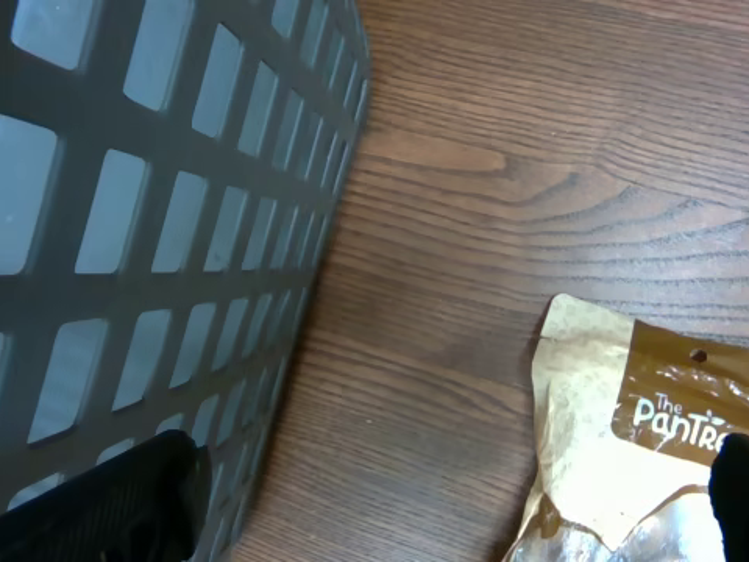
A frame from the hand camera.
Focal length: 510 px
What is the depth of the brown snack bag at (648, 391) relative to the grey basket at (155, 117), as seen from the camera: closer or farther? farther
Give the horizontal direction the brown snack bag at (648, 391) has to move in to be centred in the image. left
what side of the gripper is the grey basket at (155, 117) on, horizontally speaking, in this image? left
Toward the brown snack bag at (648, 391) in the image: is the grey basket at (155, 117) moved up or down? down
